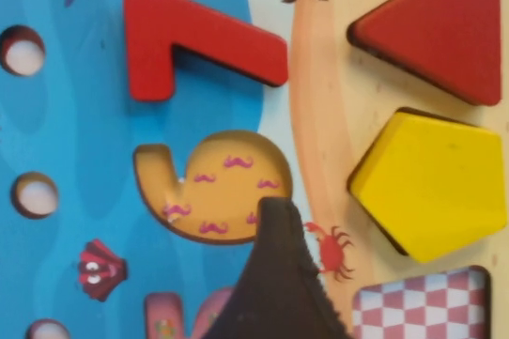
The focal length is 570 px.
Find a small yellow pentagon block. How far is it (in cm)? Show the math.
Pixel: (428, 180)
Edge pixels: (388, 233), (487, 130)
Size in pixels = sqrt((487 - 388)**2 + (233 - 130)**2) = 143 px
Real size ~ 3.3 cm
Distance from the camera = focal length * real size / size in pixels = 570 * 3.3 / 143 = 13.2 cm
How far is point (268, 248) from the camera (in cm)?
9.0
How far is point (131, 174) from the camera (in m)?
0.15
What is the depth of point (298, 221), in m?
0.10
